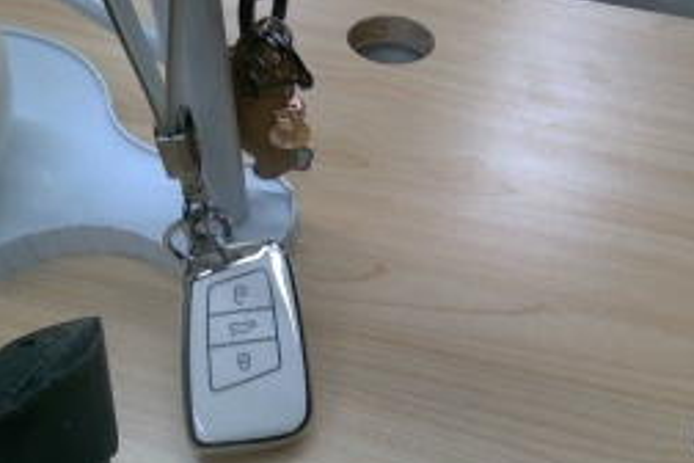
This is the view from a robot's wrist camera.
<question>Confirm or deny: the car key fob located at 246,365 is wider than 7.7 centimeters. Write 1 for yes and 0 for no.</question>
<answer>0</answer>
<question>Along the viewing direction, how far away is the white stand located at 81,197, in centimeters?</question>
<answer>About 23.8 centimeters</answer>
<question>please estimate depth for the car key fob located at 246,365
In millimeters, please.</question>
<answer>About 186 millimeters</answer>
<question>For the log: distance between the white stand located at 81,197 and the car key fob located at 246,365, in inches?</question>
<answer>About 4.4 inches</answer>
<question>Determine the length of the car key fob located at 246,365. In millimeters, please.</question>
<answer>About 65 millimeters</answer>
